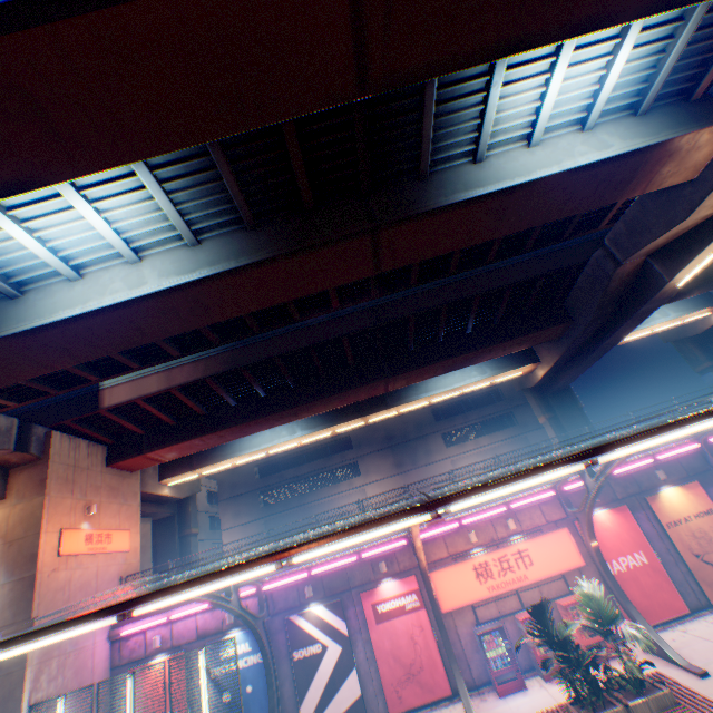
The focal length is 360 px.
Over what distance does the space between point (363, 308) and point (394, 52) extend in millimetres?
11985

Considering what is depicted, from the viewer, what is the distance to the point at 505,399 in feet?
133

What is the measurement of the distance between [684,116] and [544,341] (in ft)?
42.9

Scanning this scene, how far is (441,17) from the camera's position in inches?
249

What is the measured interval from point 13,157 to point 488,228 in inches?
457

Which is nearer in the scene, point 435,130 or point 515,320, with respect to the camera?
point 435,130

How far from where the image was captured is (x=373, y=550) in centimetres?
1603

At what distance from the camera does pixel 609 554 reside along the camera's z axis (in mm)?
15859

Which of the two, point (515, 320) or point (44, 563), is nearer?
point (44, 563)

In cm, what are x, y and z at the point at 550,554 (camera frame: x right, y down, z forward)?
(871, 886, 1597)

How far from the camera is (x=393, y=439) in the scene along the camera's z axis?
1567 inches

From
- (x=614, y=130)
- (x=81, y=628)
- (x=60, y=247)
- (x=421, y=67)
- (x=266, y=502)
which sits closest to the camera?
(x=81, y=628)

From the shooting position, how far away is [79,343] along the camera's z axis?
35.3ft

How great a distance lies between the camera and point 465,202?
10250 millimetres

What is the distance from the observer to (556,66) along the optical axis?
8.88 metres

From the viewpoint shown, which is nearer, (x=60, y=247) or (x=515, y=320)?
(x=60, y=247)

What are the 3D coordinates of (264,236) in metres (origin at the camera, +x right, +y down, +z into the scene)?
(-2.66, -3.47, 10.32)

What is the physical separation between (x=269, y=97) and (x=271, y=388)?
51.5 ft

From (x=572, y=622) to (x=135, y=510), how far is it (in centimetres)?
2162

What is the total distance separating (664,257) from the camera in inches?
613

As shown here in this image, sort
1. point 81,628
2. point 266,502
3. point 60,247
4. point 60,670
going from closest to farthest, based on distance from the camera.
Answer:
point 81,628
point 60,247
point 60,670
point 266,502

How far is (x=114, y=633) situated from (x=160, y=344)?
13.8 metres

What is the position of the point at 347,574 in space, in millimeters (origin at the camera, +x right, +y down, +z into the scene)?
(-442, 10166, 16641)
